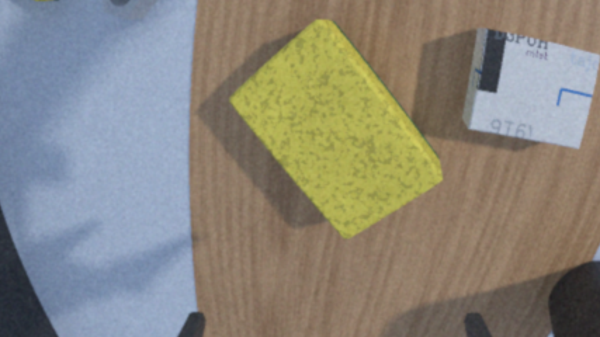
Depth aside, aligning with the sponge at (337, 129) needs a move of 0.1 cm right and 1.2 cm up.
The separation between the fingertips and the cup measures 17.2 cm.
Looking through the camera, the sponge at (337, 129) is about 19.6 cm away.
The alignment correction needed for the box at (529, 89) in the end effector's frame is 10.1 cm right and 4.0 cm up.
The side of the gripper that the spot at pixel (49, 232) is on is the left.
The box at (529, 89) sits 17.7 cm from the camera.
